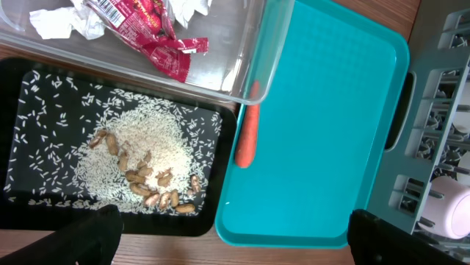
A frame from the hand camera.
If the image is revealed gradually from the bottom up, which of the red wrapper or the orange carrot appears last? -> The red wrapper.
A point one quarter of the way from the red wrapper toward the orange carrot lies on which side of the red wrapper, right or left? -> Right.
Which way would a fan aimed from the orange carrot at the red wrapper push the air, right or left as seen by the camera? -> Left.
